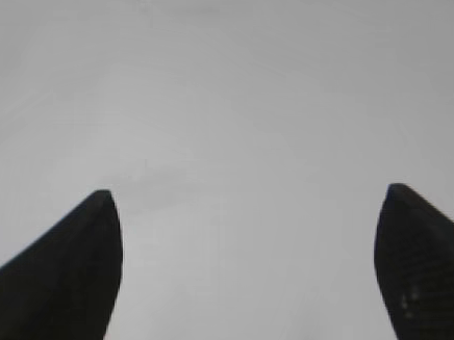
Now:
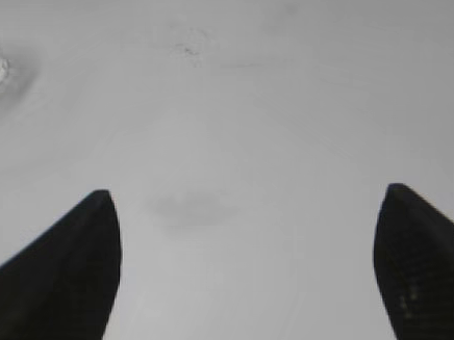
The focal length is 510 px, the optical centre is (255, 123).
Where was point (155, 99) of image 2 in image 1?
[99, 55]
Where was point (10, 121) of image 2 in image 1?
out of view
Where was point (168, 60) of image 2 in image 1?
[111, 5]
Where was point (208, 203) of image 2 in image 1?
[166, 180]
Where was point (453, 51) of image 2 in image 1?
out of view
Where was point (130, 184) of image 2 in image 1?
[78, 162]
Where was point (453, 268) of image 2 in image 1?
on the gripper
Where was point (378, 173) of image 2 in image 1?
[350, 134]
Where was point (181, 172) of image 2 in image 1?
[134, 144]
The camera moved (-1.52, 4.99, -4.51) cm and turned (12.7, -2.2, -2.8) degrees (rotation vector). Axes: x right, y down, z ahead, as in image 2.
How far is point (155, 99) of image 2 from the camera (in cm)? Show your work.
Match in image 1: (99, 55)
Lens distortion: small
Without the rotation = (99, 55) rotated by (-12.7, 2.2, 2.8) degrees = (122, 162)
Parallax in y = 162 - 99 = 63 px
Pixels from centre = 162 - 123 = 39 px
Depth = (focal length * move down - pixels from centre * move ahead) / parallax = (510 * 4.99 - 39 * (-4.51)) / 63 = (2544.9 - (-175.89)) / 63 = 2720.79 / 63 = 43.2 cm
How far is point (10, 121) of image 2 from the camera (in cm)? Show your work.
Match in image 1: out of view, so can't triangulate
Estimated depth ≈ 41.3 cm
